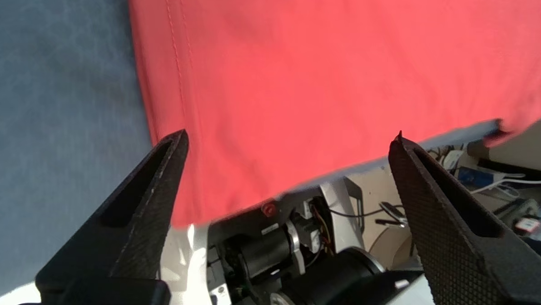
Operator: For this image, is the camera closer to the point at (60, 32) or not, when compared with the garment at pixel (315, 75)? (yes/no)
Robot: yes
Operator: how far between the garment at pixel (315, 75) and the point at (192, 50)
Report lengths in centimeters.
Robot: 8.3 cm
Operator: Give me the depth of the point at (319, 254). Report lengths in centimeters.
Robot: 76.7 cm
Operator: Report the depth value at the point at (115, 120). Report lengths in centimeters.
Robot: 13.6 cm
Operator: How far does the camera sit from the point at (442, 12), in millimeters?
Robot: 249 mm
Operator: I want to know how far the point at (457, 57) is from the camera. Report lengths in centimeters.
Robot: 27.2 cm
